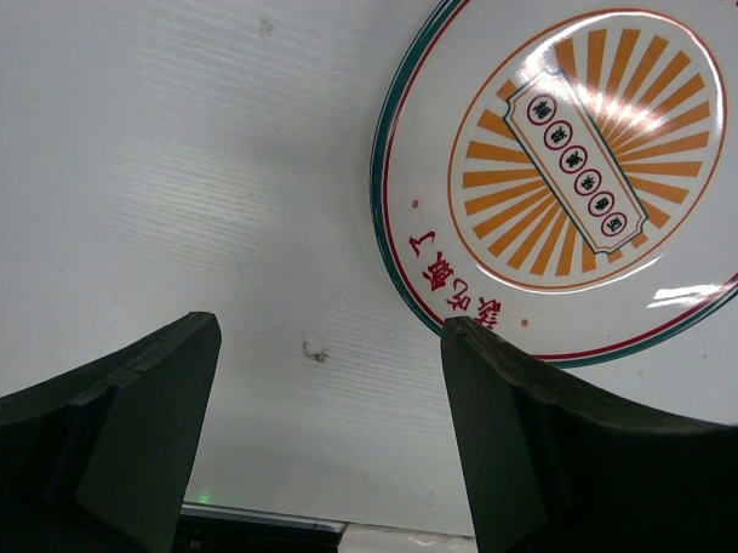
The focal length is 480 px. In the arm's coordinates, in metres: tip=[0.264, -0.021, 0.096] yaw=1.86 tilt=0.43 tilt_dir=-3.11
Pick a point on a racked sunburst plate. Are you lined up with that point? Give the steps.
Racked sunburst plate: at (556, 174)
Spot straight below the gripper: (314, 228)
Error right in the picture ≈ 0.107 m
Error up in the picture ≈ 0.028 m
Picture right, in the arm's axes = (cos(yaw), sin(yaw)) = (cos(1.86), sin(1.86)) = (-0.285, 0.958)
Picture up, in the arm's axes = (-sin(yaw), cos(yaw)) = (-0.958, -0.285)
Move = error right * picture right + error up * picture up = 0.107 * (-0.285, 0.958) + 0.028 * (-0.958, -0.285) = (-0.057, 0.095) m
Target = tip + move = (0.264, -0.021) + (-0.057, 0.095) = (0.207, 0.074) m
Distance to move = sqrt((-0.057)^2 + 0.095^2) = 0.111 m
Lined up (within 0.02 m)? 0.111 >= 0.02, so no
